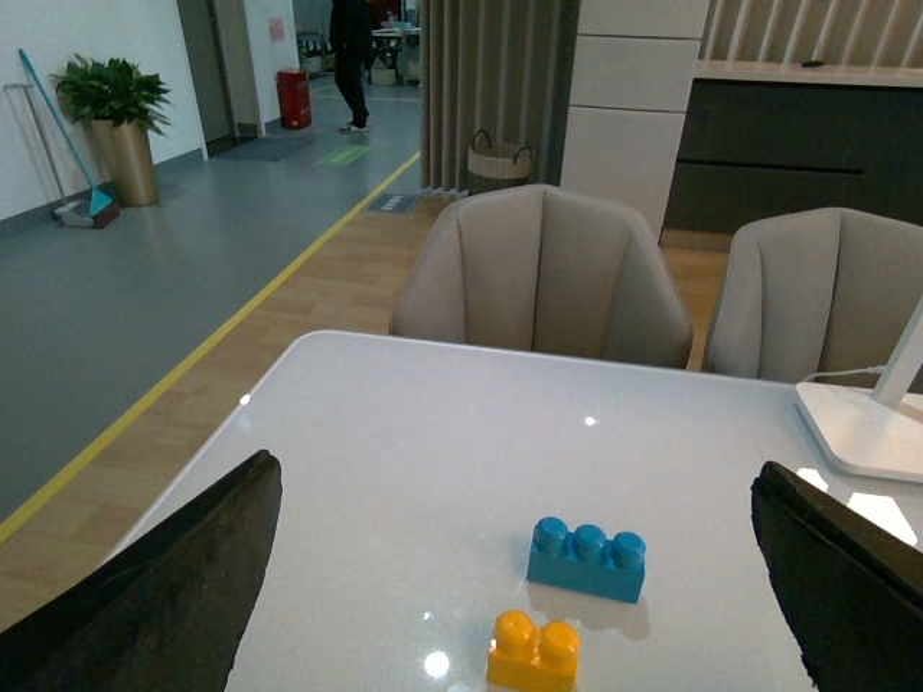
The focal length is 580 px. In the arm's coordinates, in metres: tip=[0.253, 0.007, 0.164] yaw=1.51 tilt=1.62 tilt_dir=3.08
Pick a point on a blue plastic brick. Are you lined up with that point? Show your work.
Blue plastic brick: pixel (579, 561)
Spot straight below the gripper: below the picture
Offset right in the picture ≈ 0.098 m
Offset up in the picture ≈ 0.255 m
Picture right, in the arm's axes = (cos(yaw), sin(yaw)) = (cos(1.51), sin(1.51)) = (0.061, 0.998)
Picture up, in the arm's axes = (-sin(yaw), cos(yaw)) = (-0.998, 0.061)
Move = offset right × picture right + offset up × picture up = 0.098 × (0.061, 0.998) + 0.255 × (-0.998, 0.061) = (-0.249, 0.113) m
Goal = tip + move = (0.253, 0.007) + (-0.249, 0.113) = (0.004, 0.120) m
Length of the move = √((-0.249)² + 0.113²) = 0.273 m
Lined up (within 0.02 m)? 0.273 ≥ 0.02, so no
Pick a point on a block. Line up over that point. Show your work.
Block: pixel (530, 659)
Spot straight below the gripper: below the picture
Offset right in the picture ≈ 0.048 m
Offset up in the picture ≈ 0.170 m
Picture right, in the arm's axes = (cos(yaw), sin(yaw)) = (cos(1.51), sin(1.51)) = (0.061, 0.998)
Picture up, in the arm's axes = (-sin(yaw), cos(yaw)) = (-0.998, 0.061)
Move = offset right × picture right + offset up × picture up = 0.048 × (0.061, 0.998) + 0.170 × (-0.998, 0.061) = (-0.167, 0.058) m
Goal = tip + move = (0.253, 0.007) + (-0.167, 0.058) = (0.086, 0.065) m
Length of the move = √((-0.167)² + 0.058²) = 0.177 m
Lined up already (within 0.02 m)? 0.177 ≥ 0.02, so no
